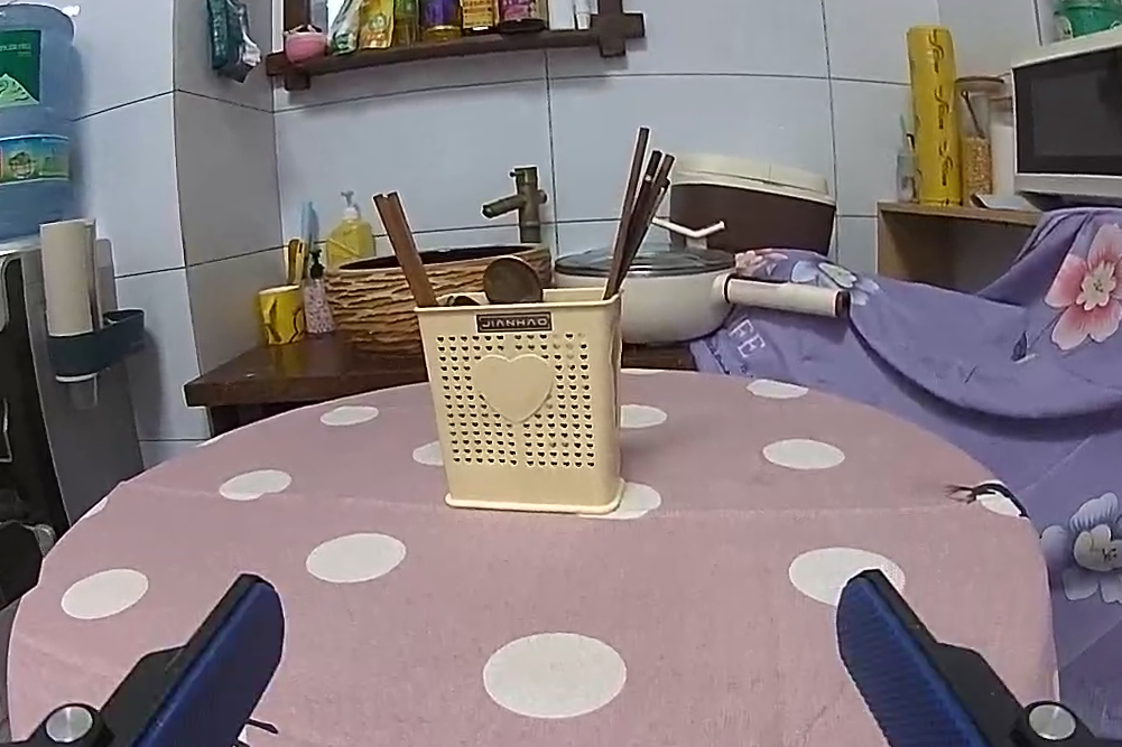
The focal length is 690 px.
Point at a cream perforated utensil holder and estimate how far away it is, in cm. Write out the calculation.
Pixel: (524, 383)
Edge pixels: (434, 404), (617, 400)
Span in the image = sqrt((617 - 434)**2 + (404 - 400)**2) = 183 px
Real span ~ 13.3 cm
Distance = focal length * real span / span in the image = 690 * 13.3 / 183 = 50.1 cm
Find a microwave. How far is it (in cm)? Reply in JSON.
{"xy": [1109, 110], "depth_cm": 67.5}
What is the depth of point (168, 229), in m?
0.992
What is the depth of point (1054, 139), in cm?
82.2
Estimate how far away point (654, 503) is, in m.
0.501
